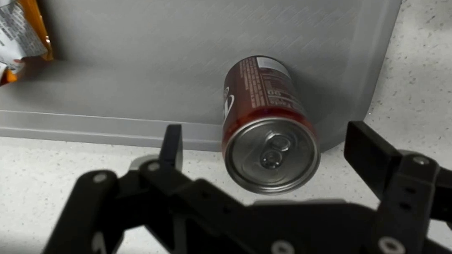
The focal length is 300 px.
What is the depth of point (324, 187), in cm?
31.5
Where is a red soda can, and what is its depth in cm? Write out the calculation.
Pixel: (271, 125)
Opposite edges: (223, 134), (305, 116)
Size in the image = √((305 − 223)² + (134 − 116)²) = 84 px
Physical size ≈ 4.8 cm
Depth = focal length × physical size ÷ size in the image = 300 × 4.8 ÷ 84 = 17.1 cm
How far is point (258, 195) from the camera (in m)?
0.326
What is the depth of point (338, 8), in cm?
23.4
